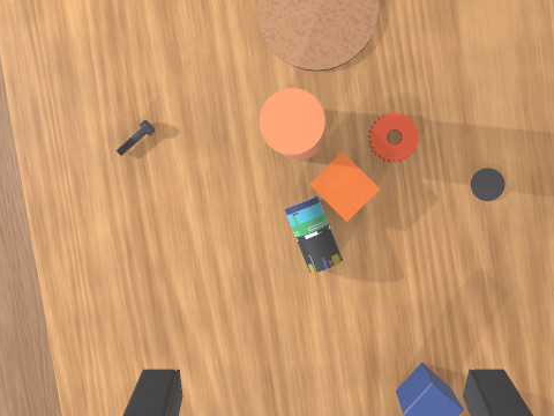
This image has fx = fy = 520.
does the gear @ (405,136) sit further than 78 cm away from the lens
Yes or no?
=> No
What's the distance between the battery @ (314,235) and the bolt @ (136,136)? Measure in centimetres.
=> 15.1 cm
Is the camera closer to the coaster @ (316,30) than to the cylinder @ (293,124)? Yes or no?
=> No
Find the distance between the spot at pixel (20,350) and the camera. Measure in centimetres.
=> 134.2 cm
How far is it from the spot at pixel (35,283) over to the block @ (344,186)? Measure in centimetres.
=> 118.8 cm
Estimate the camera's range to the coin @ (487,184). Measure in centimetres.
=> 37.1 cm
